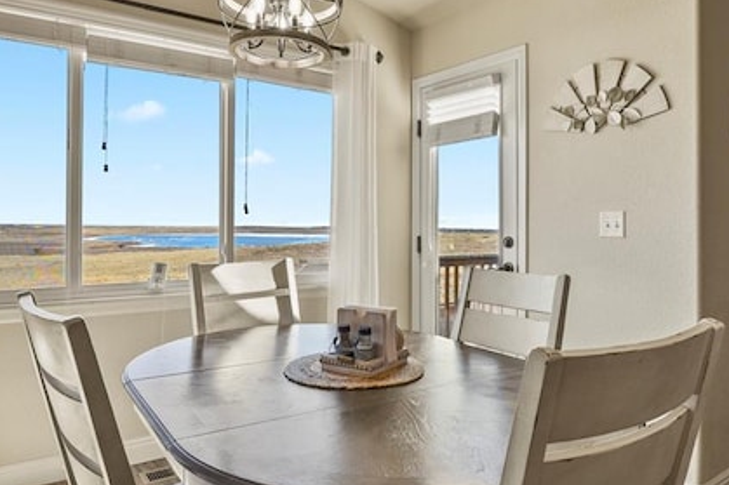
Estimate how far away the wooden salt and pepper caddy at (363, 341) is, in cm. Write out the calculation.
Endpoints: (321, 356), (407, 356)
Real size ≈ 23.5 cm
Apparent size = 407 - 321 = 86 px
Focal length ≈ 570 px
Distance = focal length * real size / apparent size = 570 * 23.5 / 86 = 155.8 cm
